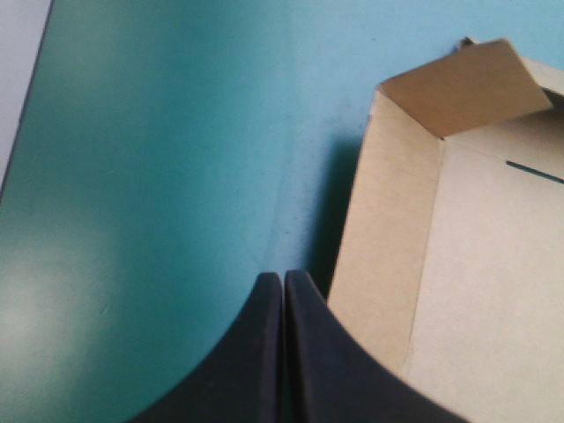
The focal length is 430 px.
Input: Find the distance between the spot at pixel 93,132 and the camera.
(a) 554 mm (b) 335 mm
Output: (b) 335 mm
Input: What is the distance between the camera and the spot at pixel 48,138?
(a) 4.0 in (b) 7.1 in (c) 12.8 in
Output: (c) 12.8 in
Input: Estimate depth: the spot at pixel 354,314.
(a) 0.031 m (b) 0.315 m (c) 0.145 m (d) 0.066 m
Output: (b) 0.315 m
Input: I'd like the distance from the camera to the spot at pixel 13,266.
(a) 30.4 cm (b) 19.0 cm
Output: (a) 30.4 cm
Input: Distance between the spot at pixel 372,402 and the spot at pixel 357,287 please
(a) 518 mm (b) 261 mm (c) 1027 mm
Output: (b) 261 mm
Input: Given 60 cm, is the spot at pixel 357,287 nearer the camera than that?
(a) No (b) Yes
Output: (b) Yes
